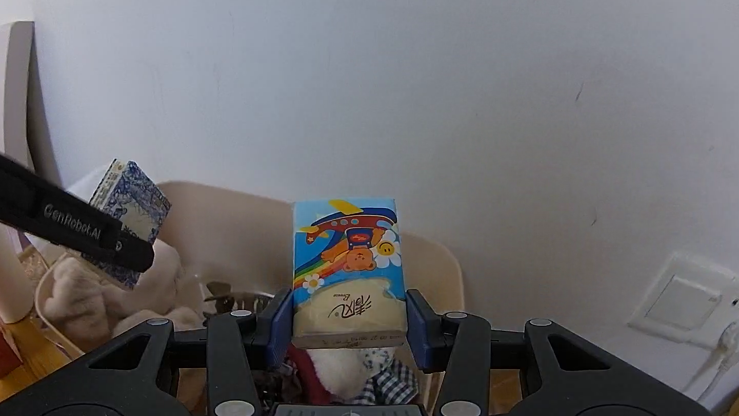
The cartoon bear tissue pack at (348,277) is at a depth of 13cm.
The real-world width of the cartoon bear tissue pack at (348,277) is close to 4cm.
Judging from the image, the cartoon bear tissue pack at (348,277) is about 5cm long.
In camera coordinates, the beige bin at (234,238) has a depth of 36cm.
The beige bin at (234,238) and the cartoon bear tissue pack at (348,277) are 26cm apart.
